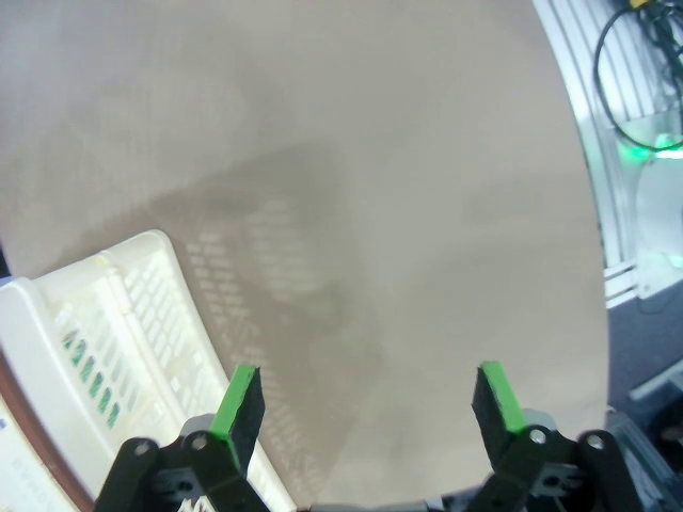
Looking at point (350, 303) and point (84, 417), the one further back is point (350, 303).
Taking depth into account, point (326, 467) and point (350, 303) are 7 in apart.
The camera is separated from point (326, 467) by 14 in.
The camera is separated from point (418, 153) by 11 in.
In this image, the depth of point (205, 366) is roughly 12 in.
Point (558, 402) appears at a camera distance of 13 in.
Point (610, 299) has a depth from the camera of 17 in.
